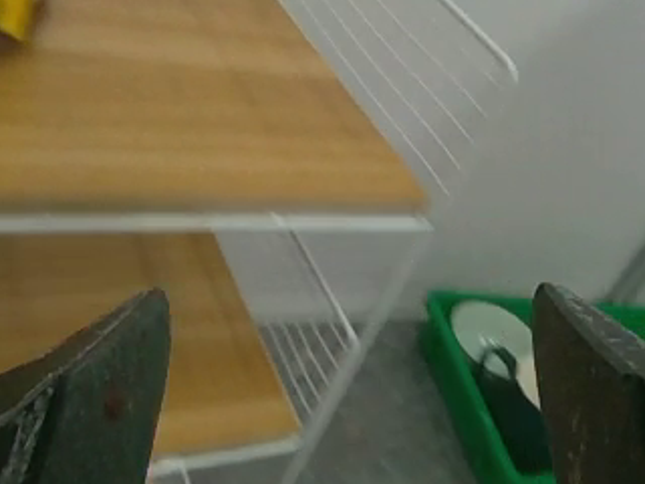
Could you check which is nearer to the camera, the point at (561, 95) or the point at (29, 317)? the point at (29, 317)
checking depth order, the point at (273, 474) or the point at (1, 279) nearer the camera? the point at (1, 279)
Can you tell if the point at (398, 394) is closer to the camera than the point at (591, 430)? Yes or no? no
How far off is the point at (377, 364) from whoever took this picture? about 846 mm
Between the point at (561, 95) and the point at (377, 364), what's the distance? about 343 mm
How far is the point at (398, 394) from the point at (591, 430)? about 726 mm
